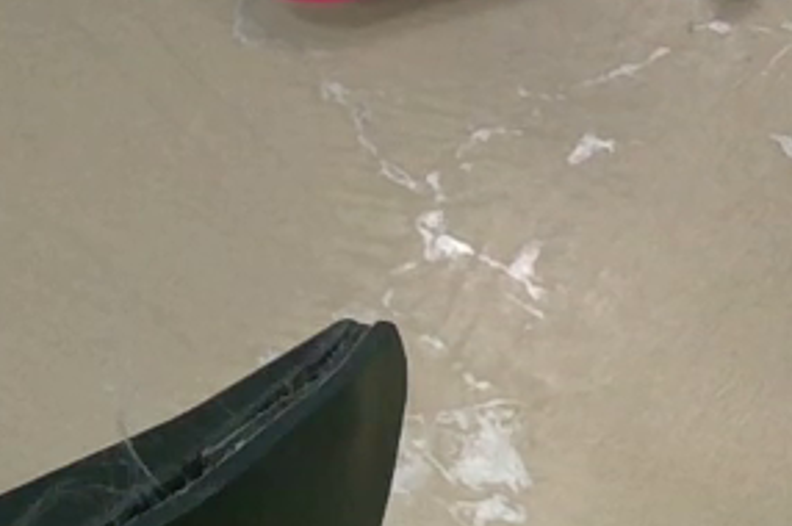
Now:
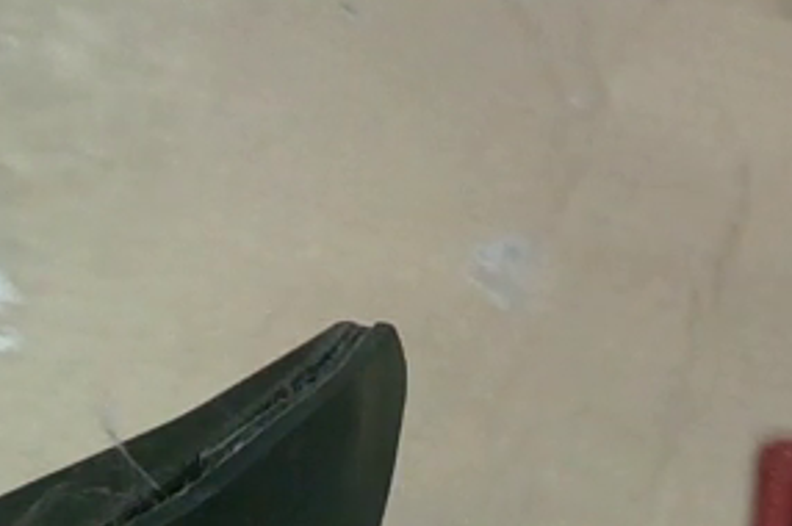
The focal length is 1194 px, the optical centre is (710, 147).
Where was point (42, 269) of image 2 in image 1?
[551, 465]
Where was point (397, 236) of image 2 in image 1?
out of view
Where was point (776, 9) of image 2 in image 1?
out of view
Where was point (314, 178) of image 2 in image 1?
[759, 428]
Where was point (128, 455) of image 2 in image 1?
on the gripper
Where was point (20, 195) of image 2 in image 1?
[547, 404]
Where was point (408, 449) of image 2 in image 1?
out of view
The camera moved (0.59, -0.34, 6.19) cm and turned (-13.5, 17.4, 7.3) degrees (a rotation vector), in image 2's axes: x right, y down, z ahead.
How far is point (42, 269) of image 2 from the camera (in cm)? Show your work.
Match in image 1: (551, 465)
Lens distortion: small
Without the rotation = (551, 465) rotated by (13.5, -17.4, -7.3) degrees = (195, 232)
Disparity in x = 195 - 42 = 153 px
Pixels from centre = 195 - 710 = -515 px
Depth = (focal length * move right - pixels from centre * move ahead) / disparity = (1194 * 0.59 - (-515) * 6.19) / 153 = (704.46 - (-3187.85)) / 153 = 3892.31 / 153 = 25.4 cm
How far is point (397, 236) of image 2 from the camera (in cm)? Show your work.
Match in image 1: out of view, so can't triangulate
Depth by eye ~ 26.4 cm
